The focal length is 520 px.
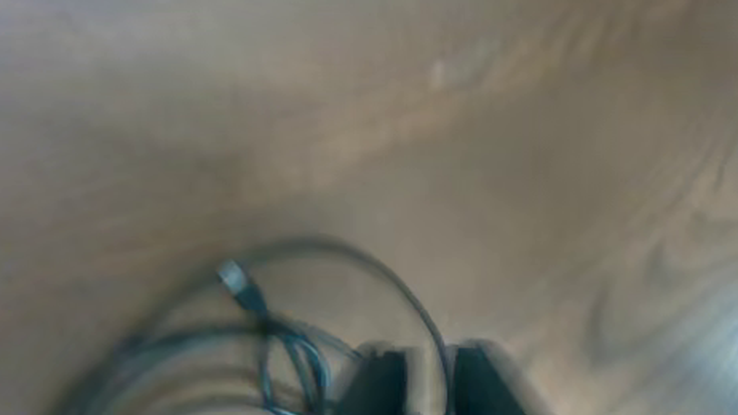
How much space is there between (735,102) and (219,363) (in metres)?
0.545

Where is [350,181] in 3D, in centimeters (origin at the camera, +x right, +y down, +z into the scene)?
(-1.2, -1.9, 37.5)

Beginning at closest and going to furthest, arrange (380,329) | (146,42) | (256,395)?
(256,395) → (380,329) → (146,42)

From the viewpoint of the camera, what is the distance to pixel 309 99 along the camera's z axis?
1.294 ft

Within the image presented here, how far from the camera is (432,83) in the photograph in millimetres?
426

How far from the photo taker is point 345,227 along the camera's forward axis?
0.360 meters

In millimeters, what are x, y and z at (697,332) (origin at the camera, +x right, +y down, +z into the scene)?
(258, 99, 384)

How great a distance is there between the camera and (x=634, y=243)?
15.93 inches

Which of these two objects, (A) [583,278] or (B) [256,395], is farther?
(A) [583,278]

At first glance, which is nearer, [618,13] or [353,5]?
[353,5]

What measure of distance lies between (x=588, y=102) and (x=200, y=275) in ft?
1.169

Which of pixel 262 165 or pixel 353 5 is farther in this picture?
pixel 353 5

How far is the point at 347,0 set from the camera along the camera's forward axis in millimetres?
442

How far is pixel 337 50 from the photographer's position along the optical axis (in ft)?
1.375

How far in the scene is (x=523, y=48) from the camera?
465mm

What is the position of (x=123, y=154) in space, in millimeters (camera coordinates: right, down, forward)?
(-156, -35, 350)

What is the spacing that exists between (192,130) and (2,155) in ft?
0.352

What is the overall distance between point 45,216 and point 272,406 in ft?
0.571

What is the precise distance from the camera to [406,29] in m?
0.444

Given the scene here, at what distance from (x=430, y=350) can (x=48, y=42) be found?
330mm

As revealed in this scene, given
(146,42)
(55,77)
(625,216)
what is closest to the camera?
(55,77)

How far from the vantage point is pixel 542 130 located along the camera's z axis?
43.1 centimetres

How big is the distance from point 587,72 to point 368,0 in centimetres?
21.6
